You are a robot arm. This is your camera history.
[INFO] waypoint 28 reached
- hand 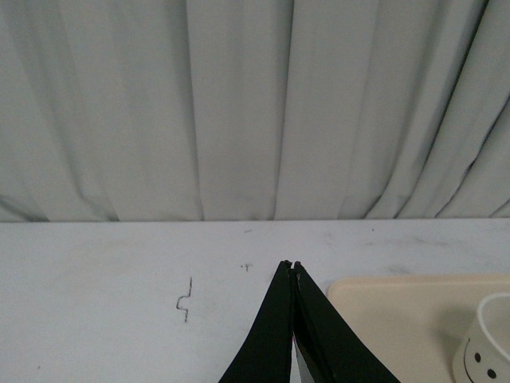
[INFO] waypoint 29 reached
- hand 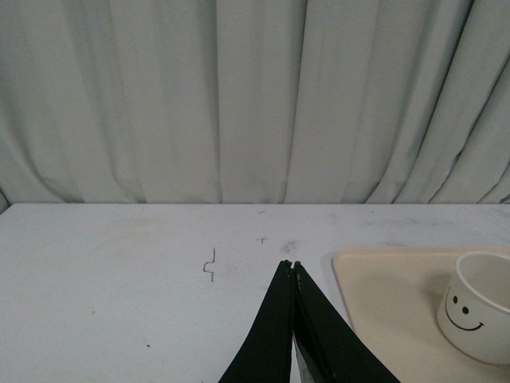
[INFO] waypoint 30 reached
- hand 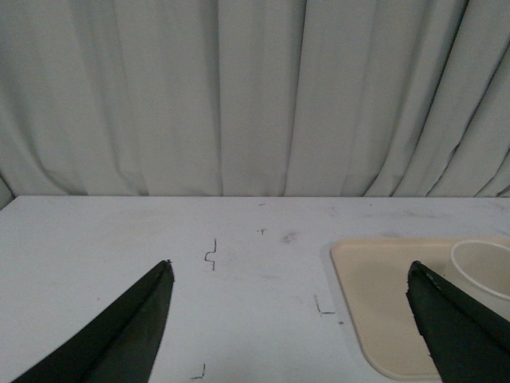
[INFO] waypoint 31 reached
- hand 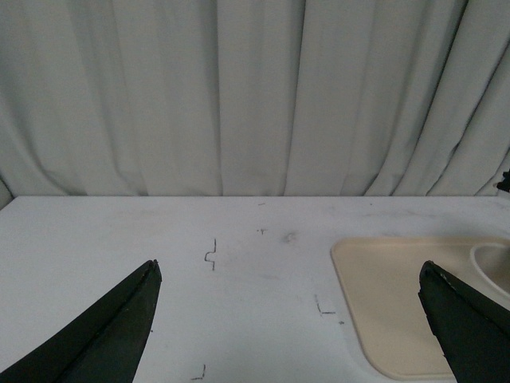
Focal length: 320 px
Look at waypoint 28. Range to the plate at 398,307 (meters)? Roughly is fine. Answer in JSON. {"result_m": 0.40}
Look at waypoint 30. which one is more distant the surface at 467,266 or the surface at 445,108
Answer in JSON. {"result": "surface at 445,108"}
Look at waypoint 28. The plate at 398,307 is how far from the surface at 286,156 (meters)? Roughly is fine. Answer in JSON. {"result_m": 0.25}
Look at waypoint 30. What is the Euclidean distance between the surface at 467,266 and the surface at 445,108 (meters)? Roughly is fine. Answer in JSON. {"result_m": 0.27}
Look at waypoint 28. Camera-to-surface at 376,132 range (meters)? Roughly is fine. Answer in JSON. {"result_m": 0.46}
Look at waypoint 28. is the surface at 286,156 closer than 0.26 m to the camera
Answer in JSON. {"result": false}
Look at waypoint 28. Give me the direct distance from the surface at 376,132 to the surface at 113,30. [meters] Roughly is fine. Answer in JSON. {"result_m": 0.36}
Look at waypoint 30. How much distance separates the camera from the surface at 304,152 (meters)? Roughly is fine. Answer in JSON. {"result_m": 0.56}
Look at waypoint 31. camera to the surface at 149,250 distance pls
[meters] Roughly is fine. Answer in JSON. {"result_m": 0.49}
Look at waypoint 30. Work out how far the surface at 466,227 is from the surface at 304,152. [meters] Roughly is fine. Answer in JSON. {"result_m": 0.32}
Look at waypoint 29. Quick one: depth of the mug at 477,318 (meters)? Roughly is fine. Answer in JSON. {"result_m": 0.32}
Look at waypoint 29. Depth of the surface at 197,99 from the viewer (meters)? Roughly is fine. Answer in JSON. {"result_m": 0.49}
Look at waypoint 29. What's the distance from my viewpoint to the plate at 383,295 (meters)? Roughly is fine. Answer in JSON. {"result_m": 0.42}
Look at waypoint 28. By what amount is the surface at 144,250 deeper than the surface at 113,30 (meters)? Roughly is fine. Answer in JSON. {"result_m": 0.13}
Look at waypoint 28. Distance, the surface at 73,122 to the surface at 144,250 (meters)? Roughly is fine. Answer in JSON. {"result_m": 0.21}
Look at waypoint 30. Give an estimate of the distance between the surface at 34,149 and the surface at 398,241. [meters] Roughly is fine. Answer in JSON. {"result_m": 0.64}
